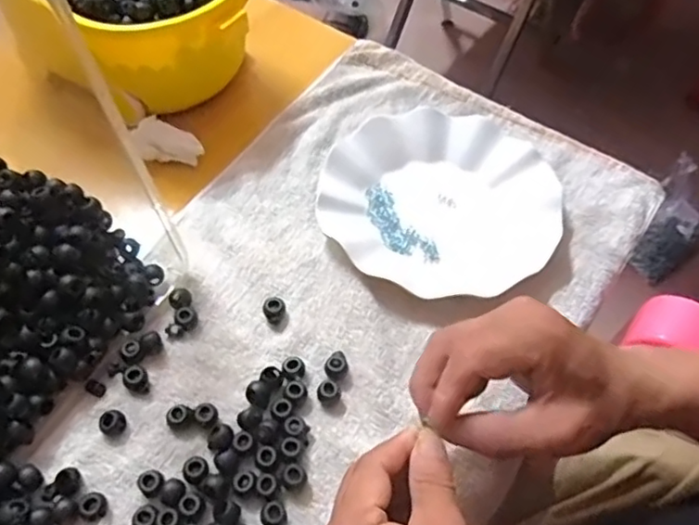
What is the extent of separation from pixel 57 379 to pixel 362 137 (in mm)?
292

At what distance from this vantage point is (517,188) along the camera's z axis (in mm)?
526

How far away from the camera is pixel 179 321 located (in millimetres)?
430

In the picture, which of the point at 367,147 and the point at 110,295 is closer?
the point at 110,295

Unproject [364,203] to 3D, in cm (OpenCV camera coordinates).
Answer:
(1.2, -4.6, 49.9)

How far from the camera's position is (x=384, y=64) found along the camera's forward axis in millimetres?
612

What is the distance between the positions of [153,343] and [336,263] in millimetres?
140

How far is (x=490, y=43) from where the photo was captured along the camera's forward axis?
154.1cm

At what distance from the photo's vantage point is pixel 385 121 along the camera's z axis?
53.4 cm

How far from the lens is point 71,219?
42.4cm

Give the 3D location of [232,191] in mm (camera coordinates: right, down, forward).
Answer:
(-94, -57, 508)

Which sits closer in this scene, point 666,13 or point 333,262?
point 333,262

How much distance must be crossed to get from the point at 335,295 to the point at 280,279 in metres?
0.042

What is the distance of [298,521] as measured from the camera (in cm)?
37.0

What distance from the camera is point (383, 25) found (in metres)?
1.512

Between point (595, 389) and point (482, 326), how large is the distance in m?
0.064

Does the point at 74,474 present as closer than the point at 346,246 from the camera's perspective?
Yes

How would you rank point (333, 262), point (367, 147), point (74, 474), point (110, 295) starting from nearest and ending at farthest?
point (74, 474) → point (110, 295) → point (333, 262) → point (367, 147)

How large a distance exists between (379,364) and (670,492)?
0.688 ft

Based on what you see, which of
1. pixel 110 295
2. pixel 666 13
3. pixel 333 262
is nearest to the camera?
pixel 110 295

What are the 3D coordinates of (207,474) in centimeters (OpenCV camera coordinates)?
(-8.4, 12.5, 37.4)

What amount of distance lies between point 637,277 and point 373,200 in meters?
0.859

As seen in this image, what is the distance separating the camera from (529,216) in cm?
51.1
